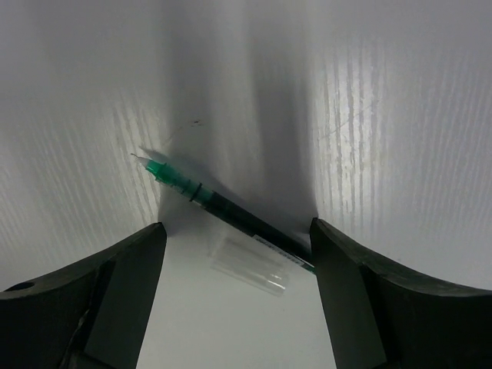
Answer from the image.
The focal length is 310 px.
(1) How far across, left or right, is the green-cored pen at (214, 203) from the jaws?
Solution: 1 cm to the left
